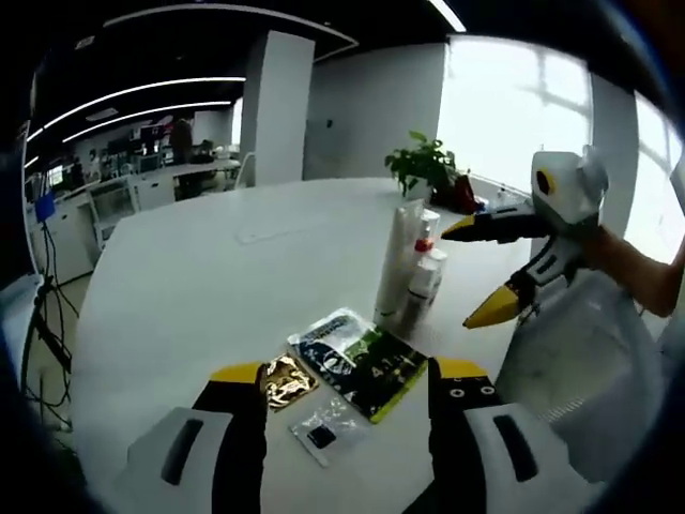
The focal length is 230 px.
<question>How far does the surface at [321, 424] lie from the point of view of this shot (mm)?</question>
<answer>about 188 mm</answer>
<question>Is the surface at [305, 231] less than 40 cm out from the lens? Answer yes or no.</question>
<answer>no</answer>
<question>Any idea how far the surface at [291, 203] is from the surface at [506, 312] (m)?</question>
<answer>about 0.806 m</answer>
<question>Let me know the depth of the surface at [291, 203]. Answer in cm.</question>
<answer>about 83.2 cm</answer>
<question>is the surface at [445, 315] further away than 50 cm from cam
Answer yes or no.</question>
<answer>no</answer>
